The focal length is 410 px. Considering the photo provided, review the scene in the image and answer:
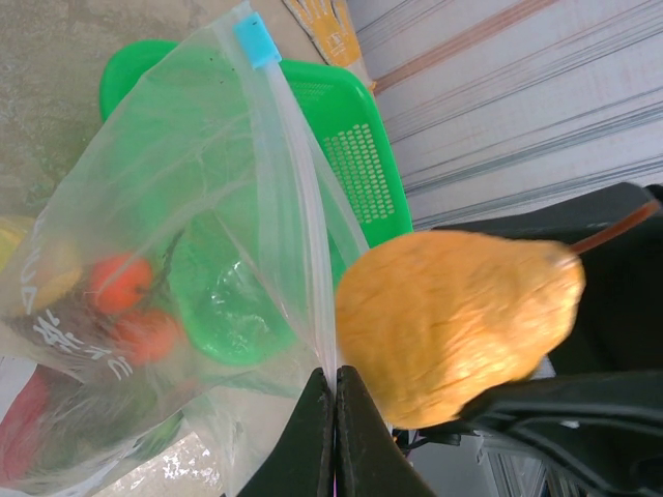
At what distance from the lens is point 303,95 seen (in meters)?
0.514

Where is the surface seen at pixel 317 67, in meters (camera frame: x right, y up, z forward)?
(-0.012, 0.216, 0.488)

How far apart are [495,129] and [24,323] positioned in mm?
721

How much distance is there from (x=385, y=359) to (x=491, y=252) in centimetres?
4.4

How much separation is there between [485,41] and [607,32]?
0.177 meters

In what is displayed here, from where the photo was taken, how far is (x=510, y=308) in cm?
10.6

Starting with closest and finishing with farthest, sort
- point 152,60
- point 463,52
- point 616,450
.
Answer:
point 616,450 → point 152,60 → point 463,52

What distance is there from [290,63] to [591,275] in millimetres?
400

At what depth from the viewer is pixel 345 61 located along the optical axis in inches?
27.34

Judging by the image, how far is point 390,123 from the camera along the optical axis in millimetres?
828

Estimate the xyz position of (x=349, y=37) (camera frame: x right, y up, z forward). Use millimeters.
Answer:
(40, 374, 721)

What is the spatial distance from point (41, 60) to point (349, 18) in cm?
56.2

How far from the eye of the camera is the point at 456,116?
74.9cm

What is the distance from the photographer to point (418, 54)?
764mm

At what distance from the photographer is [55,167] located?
0.327m

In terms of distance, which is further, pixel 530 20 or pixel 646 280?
pixel 530 20

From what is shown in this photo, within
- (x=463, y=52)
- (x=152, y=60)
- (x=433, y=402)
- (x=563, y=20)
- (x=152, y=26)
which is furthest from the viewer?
(x=463, y=52)

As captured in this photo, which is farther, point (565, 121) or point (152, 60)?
point (565, 121)

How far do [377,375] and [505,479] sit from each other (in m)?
0.956

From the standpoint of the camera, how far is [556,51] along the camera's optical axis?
638 millimetres

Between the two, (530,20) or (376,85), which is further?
(376,85)

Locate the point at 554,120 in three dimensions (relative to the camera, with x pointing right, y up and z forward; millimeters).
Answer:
(375, 207, 660)

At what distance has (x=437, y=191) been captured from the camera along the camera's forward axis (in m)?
0.799
